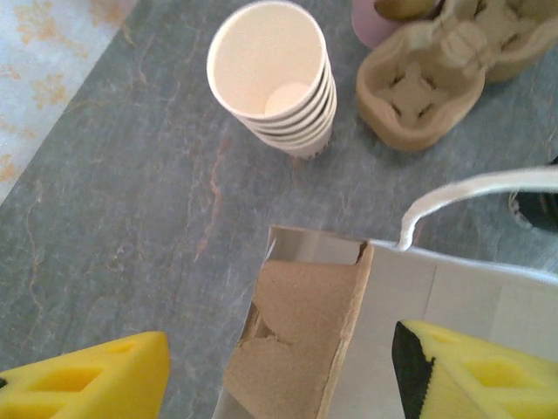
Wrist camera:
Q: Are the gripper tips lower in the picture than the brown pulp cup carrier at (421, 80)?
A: yes
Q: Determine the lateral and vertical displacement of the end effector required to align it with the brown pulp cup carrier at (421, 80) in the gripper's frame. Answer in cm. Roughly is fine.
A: 15 to the right, then 4 up
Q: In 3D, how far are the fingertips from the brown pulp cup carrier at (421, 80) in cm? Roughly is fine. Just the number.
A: 36
